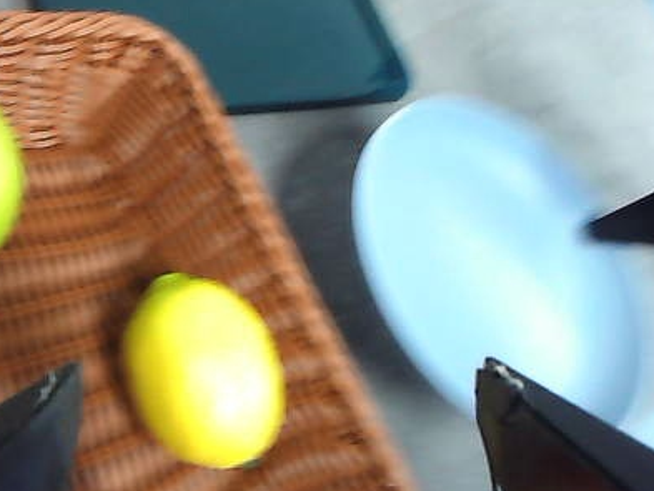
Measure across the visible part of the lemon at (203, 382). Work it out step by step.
Actual size ≈ 7.2 cm
Endpoints: (203, 278), (203, 465)
Size in the image = 465 - 278 = 187 px
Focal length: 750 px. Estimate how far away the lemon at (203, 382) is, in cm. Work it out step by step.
Depth = focal length · actual size / size in the image = 750 · 7.2 / 187 = 28.9 cm
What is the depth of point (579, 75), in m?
0.735
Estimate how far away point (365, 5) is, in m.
0.561
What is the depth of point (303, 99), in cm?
46.9
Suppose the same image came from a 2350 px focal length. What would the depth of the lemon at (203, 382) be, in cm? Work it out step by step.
Depth = focal length · actual size / size in the image = 2350 · 7.2 / 187 = 90.5 cm
